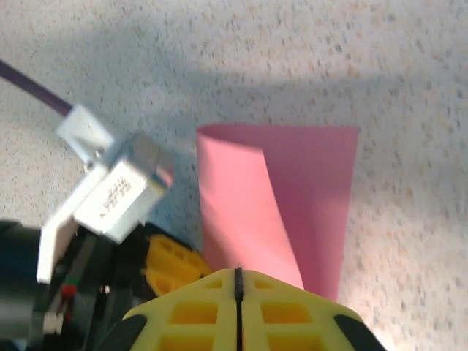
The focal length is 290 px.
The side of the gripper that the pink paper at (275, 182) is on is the right.
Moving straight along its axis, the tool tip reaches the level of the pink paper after 92 mm.
